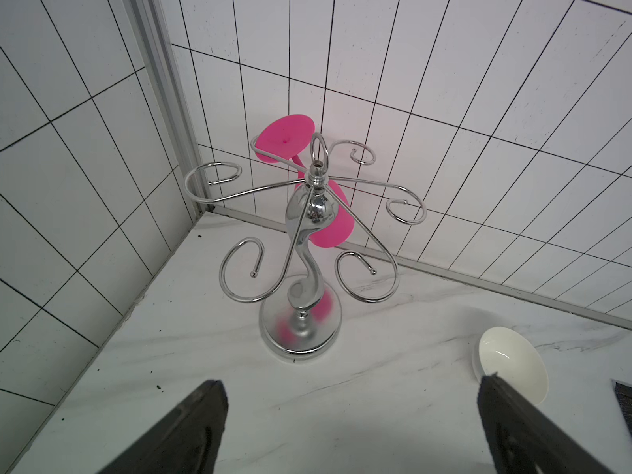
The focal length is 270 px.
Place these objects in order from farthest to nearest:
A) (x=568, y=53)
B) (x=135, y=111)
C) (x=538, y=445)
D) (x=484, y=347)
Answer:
(x=484, y=347) > (x=135, y=111) > (x=568, y=53) > (x=538, y=445)

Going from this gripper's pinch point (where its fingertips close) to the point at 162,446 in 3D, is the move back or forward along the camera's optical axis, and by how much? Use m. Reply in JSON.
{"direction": "back", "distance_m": 0.024}

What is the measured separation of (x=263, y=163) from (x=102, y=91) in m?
0.238

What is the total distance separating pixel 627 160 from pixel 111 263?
0.803m

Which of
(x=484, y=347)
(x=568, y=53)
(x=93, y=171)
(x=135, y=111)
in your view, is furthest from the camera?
(x=484, y=347)

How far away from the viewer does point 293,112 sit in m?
0.444

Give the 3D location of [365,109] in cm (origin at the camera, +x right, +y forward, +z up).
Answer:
(8.0, 40.8, 18.6)

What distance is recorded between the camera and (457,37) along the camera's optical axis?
1.042 feet

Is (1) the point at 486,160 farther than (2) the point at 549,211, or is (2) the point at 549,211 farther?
(2) the point at 549,211

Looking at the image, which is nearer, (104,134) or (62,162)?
(62,162)

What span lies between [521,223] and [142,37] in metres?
0.677

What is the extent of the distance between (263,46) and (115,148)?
0.823 ft

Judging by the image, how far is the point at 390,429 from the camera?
15.55 inches

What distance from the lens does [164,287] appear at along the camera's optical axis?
0.501m

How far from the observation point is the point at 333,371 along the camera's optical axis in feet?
1.439

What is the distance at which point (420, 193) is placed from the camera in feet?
1.589

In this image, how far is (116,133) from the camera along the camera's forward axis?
1.326ft

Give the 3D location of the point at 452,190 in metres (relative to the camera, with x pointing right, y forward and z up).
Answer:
(0.251, 0.464, 0.079)

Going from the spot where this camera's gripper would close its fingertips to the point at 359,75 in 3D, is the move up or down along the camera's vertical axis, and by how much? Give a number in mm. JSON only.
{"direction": "up", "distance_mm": 269}

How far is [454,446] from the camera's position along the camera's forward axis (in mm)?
386

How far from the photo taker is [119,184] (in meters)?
0.430

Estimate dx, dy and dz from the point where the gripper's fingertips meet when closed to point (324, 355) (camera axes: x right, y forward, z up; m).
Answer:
(0.008, 0.358, -0.138)

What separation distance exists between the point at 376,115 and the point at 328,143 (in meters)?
0.094

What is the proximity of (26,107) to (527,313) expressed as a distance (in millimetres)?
838

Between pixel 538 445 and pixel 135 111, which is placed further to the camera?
pixel 135 111

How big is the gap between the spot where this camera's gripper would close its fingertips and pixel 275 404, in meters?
0.367

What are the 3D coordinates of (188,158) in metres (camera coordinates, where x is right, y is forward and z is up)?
(-0.238, 0.534, 0.139)
